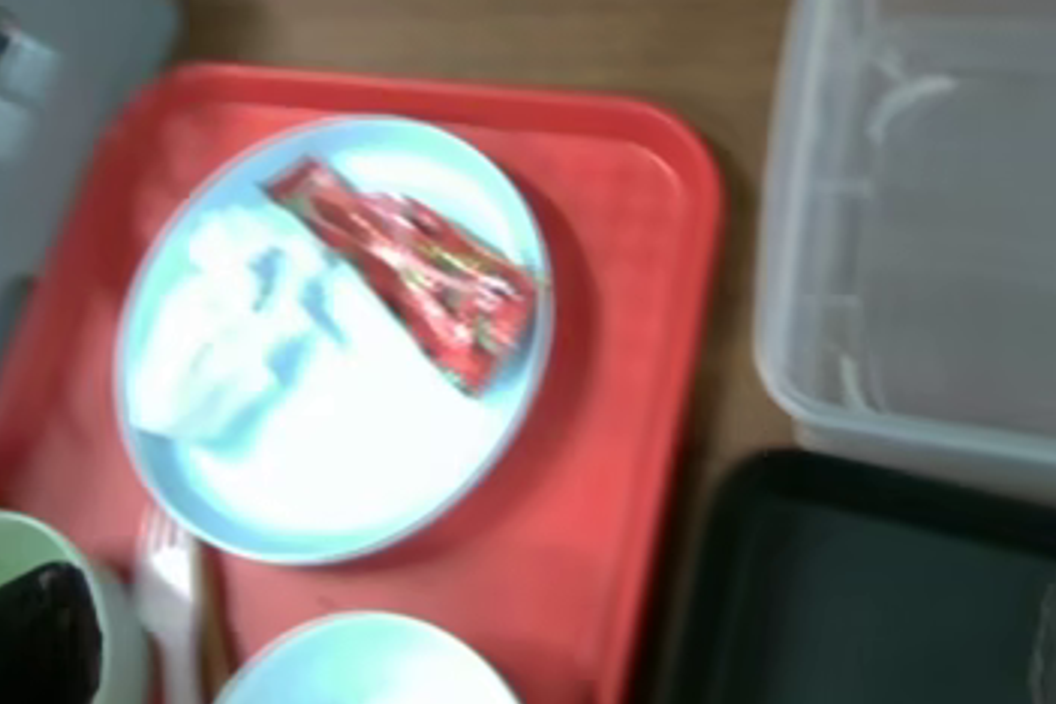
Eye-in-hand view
More than 40 centimetres wide: is that true of the white plate at pixel x=296, y=494? Answer yes or no.

no

Can you estimate how wide the red strawberry-print wrapper at pixel x=449, y=287 actually is in centimetres?

roughly 4.1 centimetres

Which sits further from the lens, the white plate at pixel x=296, y=494 or the black tray at pixel x=846, y=681?

the white plate

Using depth, how far is the white plate at pixel x=296, y=494 from the red tray at pixel x=524, y=573 in centimetres?

roughly 9.7 centimetres

Estimate the distance from the camera to the red strawberry-print wrapper at pixel x=449, y=287. Give it in centimetres.

roughly 38.3 centimetres

Let me know the depth of the red tray at pixel x=524, y=573. Give it in centimetres.

roughly 34.8 centimetres

